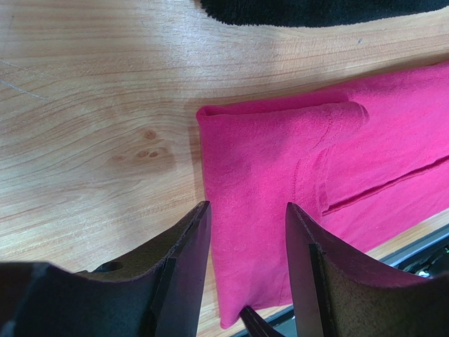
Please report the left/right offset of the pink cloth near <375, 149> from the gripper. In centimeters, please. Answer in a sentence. With respect to the gripper tips, the lateral displacement of the pink cloth near <375, 149> is 9.5cm right.
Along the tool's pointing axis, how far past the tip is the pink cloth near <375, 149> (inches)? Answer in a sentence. Only counting the approach direction, the pink cloth near <375, 149> is forward of the fingertip plane by 3.2in.
